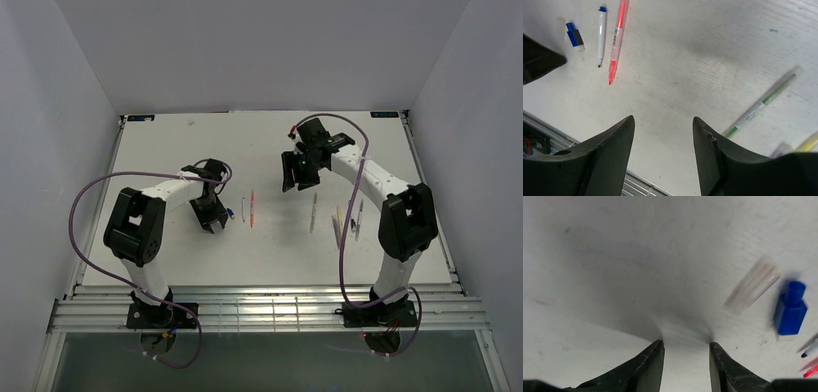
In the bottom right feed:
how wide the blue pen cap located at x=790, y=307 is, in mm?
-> 16 mm
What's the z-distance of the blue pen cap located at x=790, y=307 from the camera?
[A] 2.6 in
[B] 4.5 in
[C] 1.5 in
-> B
